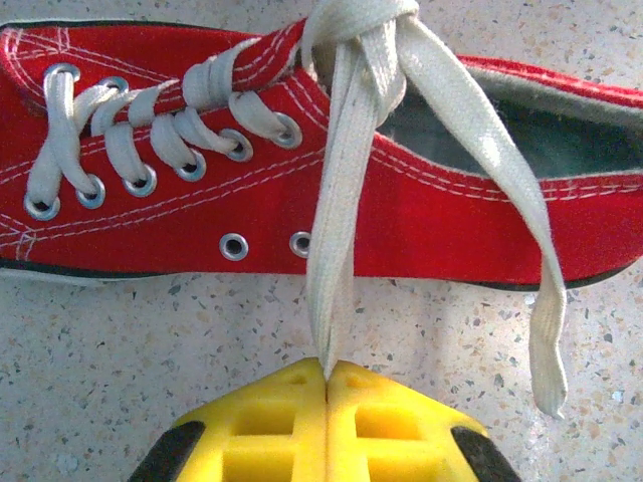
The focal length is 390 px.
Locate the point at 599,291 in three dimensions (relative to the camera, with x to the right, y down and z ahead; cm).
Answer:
(9.6, 1.8, 13.4)

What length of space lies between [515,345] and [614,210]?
0.066 m

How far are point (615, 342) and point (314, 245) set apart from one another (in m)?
0.119

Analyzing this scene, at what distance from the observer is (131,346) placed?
0.144m

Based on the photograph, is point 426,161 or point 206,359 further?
point 206,359

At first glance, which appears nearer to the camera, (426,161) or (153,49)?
(426,161)

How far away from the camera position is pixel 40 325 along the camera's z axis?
147mm

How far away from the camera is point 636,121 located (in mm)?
80

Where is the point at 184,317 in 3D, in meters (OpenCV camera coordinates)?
(-0.051, 0.029, 0.144)

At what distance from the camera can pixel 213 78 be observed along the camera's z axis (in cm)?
9.0

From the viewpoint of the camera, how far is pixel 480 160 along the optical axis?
0.258ft

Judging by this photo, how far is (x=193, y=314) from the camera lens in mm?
144

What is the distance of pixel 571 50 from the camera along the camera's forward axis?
0.481 ft

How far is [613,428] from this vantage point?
0.128 meters

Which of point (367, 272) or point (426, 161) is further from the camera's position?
point (367, 272)

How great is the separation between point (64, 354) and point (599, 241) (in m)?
0.175

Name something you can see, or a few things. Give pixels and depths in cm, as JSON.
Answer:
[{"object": "shoe", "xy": [442, 226], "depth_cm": 9.4}]

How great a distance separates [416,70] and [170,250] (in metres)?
0.079
